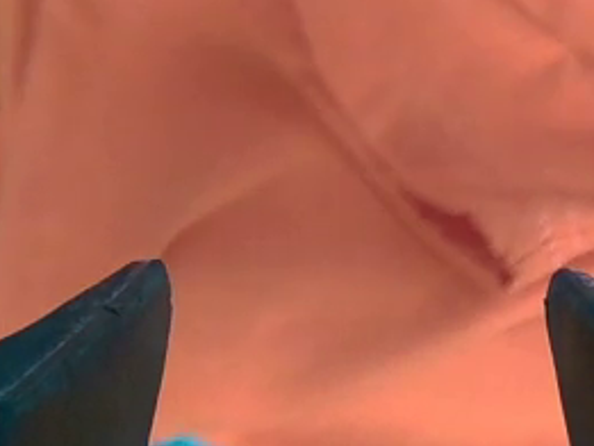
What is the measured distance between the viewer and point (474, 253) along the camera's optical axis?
0.623 ft

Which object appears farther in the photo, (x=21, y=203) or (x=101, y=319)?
(x=21, y=203)

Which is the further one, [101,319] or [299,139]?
[299,139]

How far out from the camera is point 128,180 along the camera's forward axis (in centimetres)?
20.3

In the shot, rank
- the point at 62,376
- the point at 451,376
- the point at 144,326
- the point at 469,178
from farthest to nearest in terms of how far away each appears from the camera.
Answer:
the point at 451,376
the point at 469,178
the point at 144,326
the point at 62,376

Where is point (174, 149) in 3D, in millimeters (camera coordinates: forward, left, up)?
(201, 27, 17)

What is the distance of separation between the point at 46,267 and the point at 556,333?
0.375 ft

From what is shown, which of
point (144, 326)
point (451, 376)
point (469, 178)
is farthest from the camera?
point (451, 376)

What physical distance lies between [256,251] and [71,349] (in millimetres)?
98

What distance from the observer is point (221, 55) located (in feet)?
0.64

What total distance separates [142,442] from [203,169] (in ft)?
0.26

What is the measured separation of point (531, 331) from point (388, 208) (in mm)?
50

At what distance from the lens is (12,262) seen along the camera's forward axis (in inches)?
7.96

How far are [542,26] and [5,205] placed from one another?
128 millimetres

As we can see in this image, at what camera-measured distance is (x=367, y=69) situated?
0.642 ft

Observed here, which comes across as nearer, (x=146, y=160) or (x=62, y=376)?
(x=62, y=376)

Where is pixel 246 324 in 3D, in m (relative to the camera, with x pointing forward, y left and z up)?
(0.205, 0.011, -0.023)

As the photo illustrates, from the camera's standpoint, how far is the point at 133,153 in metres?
0.20

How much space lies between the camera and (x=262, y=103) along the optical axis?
0.20 m

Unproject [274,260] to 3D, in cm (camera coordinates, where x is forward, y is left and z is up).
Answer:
(20.3, 0.5, -0.8)

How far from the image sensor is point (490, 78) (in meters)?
0.20

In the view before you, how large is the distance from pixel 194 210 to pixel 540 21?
0.09 metres

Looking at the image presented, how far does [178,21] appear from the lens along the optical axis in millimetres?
194
